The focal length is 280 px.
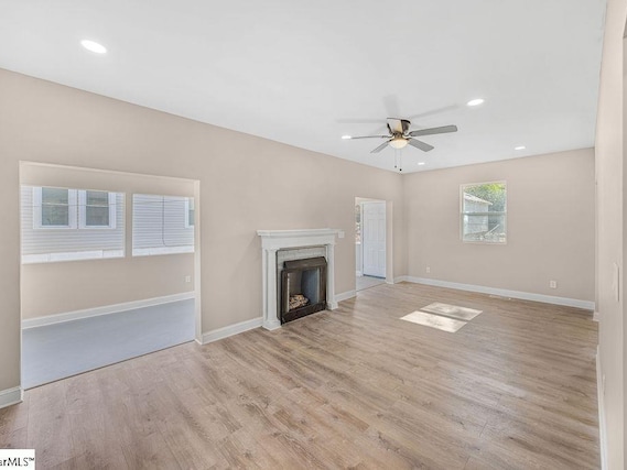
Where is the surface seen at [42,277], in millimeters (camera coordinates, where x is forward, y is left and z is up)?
(4359, 4004, -637)

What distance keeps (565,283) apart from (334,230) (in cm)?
418

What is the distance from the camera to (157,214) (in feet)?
18.5

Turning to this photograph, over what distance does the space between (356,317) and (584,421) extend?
279 centimetres

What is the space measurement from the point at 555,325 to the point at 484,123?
3.04 m

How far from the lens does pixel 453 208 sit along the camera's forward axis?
6.23 metres

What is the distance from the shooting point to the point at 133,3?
1719mm

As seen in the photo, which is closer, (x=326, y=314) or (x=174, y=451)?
(x=174, y=451)

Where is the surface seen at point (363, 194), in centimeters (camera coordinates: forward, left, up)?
(599, -108, 87)

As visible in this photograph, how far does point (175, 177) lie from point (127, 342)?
2.20 m

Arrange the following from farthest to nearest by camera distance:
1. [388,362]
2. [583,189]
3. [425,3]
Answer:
[583,189]
[388,362]
[425,3]

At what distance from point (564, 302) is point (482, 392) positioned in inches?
149

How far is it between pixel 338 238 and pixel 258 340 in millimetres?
2465

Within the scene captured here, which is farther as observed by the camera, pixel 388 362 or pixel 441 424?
pixel 388 362

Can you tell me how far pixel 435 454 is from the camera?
71.6 inches

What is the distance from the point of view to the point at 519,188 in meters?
5.30

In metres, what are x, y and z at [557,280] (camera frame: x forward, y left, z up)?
(4.91, -4.39, -0.81)

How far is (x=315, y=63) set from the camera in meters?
2.29

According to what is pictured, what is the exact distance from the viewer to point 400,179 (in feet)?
23.1

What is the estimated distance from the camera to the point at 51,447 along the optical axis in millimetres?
1993

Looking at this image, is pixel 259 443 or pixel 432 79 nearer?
pixel 259 443

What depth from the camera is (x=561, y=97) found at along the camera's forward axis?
2.78m

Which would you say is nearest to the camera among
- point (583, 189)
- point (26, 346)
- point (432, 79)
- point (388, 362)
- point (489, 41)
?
point (489, 41)
